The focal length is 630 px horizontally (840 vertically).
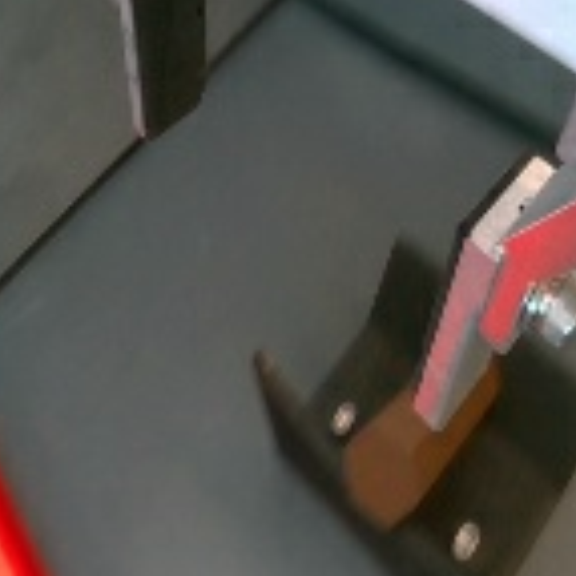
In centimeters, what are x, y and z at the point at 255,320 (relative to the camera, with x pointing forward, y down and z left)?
(37.9, 1.5, 2.0)

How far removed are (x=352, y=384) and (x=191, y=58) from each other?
0.673 ft

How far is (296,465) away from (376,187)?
157 millimetres

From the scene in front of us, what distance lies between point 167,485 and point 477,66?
0.281 metres

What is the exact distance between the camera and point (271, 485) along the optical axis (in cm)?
33.0

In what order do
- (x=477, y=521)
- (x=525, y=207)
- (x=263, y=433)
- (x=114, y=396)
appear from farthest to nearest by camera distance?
1. (x=114, y=396)
2. (x=263, y=433)
3. (x=477, y=521)
4. (x=525, y=207)

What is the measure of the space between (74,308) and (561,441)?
0.290 metres

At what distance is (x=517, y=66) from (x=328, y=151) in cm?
12.3

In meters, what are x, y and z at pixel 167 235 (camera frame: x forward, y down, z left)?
(0.420, -0.026, 0.081)

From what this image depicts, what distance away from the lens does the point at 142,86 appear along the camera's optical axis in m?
0.156

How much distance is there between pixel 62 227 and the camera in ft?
1.434

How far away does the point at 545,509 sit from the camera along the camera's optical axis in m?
0.299

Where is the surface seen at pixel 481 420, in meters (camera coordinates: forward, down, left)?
(0.323, 0.051, -0.098)

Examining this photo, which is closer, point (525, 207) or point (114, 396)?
point (525, 207)

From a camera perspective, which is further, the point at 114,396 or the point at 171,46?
the point at 114,396

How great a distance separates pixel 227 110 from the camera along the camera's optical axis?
0.465 meters

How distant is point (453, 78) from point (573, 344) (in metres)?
0.166

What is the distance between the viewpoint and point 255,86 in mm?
473

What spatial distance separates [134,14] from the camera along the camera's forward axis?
0.146 m

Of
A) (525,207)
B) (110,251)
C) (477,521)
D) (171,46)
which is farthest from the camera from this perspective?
(110,251)

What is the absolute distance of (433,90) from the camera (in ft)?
1.457

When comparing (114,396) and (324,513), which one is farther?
(114,396)

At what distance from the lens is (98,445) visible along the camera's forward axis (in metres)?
0.355
